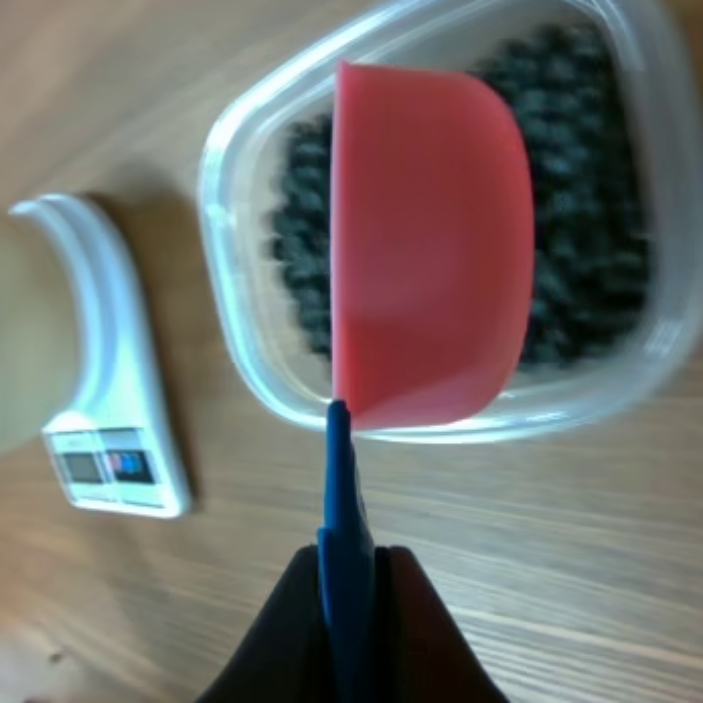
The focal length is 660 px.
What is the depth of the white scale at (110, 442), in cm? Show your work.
True size ~ 21.5 cm
Opposite edges: (53, 195), (128, 513)
Size in the image = sqrt((128 - 53)**2 + (513 - 195)**2) = 327 px
Distance from the camera = focal length * true size / size in the image = 660 * 21.5 / 327 = 43.4 cm
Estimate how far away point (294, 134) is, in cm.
22.5
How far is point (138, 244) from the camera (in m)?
0.412
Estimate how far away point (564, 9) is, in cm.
15.9
